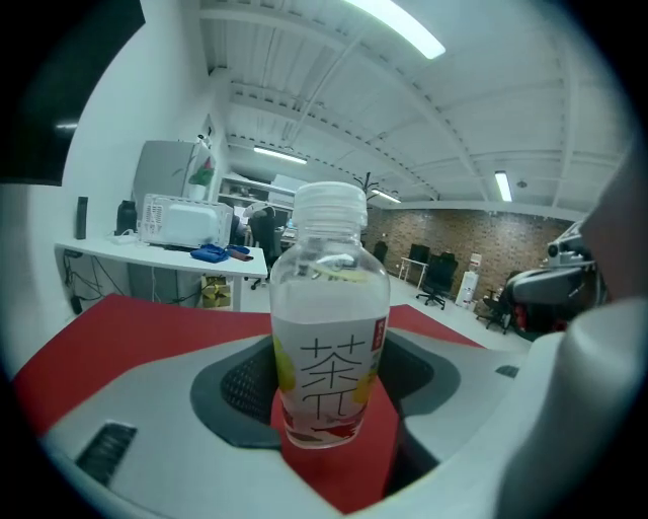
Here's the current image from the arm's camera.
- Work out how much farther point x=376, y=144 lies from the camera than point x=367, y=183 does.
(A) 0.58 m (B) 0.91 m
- (B)
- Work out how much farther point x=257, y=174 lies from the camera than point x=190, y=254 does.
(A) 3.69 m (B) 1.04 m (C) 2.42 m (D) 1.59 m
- (A)
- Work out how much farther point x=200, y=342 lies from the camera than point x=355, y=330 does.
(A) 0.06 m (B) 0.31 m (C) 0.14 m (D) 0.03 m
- (C)
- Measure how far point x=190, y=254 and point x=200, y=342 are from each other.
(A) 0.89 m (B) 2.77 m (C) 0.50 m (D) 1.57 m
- (C)
